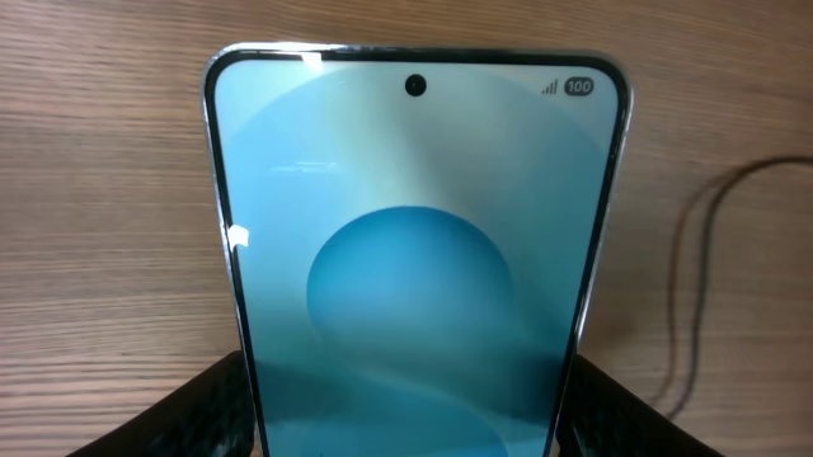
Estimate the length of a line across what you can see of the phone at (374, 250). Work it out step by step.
Physical span ≈ 7.2 cm
Edges: (224, 250), (597, 250)
Span in the image = 597 - 224 = 373 px
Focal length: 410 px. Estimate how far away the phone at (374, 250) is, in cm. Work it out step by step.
Distance = focal length × physical span / span in the image = 410 × 7.2 / 373 = 7.9 cm
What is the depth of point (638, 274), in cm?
27.6
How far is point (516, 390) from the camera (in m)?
0.09
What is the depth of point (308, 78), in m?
0.07
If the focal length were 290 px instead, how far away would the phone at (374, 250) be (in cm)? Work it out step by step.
Distance = focal length × physical span / span in the image = 290 × 7.2 / 373 = 5.6 cm
